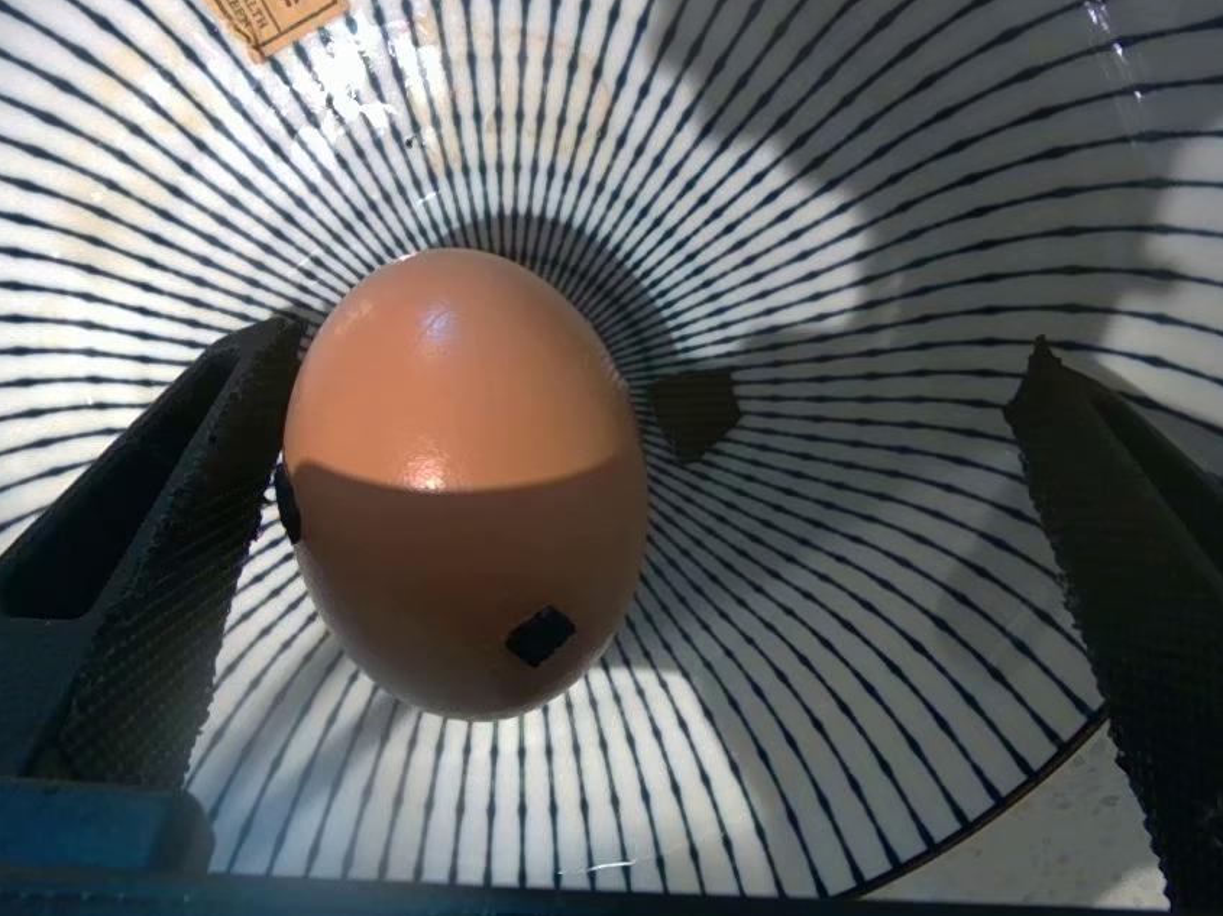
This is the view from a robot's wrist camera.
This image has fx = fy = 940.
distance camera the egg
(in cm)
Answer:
9.4 cm.
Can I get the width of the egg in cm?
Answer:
3.8 cm.
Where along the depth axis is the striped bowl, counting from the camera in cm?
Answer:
11.7 cm.
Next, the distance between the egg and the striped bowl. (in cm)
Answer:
7.4 cm.
